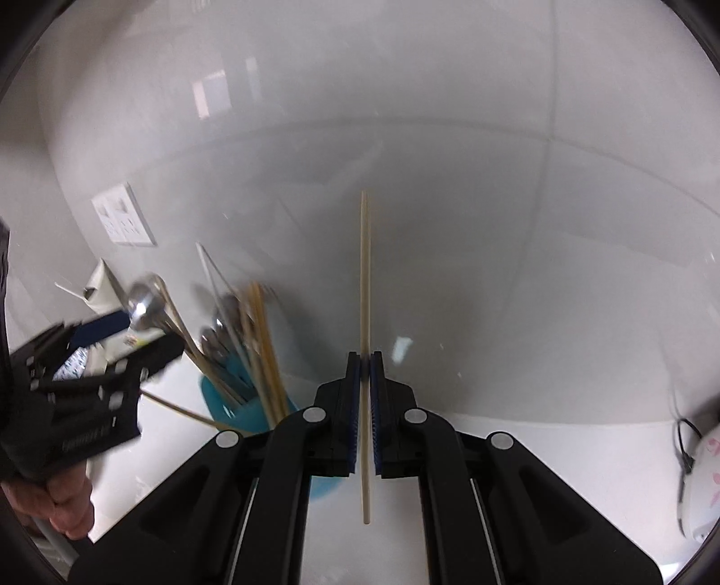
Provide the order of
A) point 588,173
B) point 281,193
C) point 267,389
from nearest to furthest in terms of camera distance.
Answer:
point 588,173 → point 281,193 → point 267,389

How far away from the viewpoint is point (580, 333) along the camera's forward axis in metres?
0.173

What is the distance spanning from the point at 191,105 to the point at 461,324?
26.7 centimetres

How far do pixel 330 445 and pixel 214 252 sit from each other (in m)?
0.235

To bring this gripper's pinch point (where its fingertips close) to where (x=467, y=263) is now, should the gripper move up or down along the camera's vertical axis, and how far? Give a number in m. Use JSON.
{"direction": "up", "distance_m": 0.055}

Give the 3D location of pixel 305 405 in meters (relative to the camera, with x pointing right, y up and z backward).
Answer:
(-0.087, -0.159, -0.366)

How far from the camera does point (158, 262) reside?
300mm

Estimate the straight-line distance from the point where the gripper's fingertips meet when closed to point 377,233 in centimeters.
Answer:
8.7

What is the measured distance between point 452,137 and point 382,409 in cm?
12.5

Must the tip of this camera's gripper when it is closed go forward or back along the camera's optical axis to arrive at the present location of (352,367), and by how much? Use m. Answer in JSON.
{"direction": "back", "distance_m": 0.018}

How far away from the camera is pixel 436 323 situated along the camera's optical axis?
21.7cm

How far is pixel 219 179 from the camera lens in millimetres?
178

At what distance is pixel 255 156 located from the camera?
15.6 centimetres

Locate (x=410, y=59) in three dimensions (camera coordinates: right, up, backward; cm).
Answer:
(2.0, 11.0, -9.5)

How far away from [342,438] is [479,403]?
275mm

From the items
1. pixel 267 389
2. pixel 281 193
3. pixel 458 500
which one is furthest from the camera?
pixel 267 389

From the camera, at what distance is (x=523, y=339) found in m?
0.199

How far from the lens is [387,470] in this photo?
67 mm

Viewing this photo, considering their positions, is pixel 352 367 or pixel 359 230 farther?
pixel 359 230

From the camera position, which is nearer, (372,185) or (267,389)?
(372,185)

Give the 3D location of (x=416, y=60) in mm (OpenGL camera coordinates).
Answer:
(23, 108, -94)

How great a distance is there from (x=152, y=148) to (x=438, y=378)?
364 mm

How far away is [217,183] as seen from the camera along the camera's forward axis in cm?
18.0

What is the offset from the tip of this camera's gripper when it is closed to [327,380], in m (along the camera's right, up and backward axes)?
(-0.056, -0.085, -0.240)

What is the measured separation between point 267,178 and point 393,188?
3.37 inches

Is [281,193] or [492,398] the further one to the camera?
[492,398]

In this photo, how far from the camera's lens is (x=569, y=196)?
114 mm
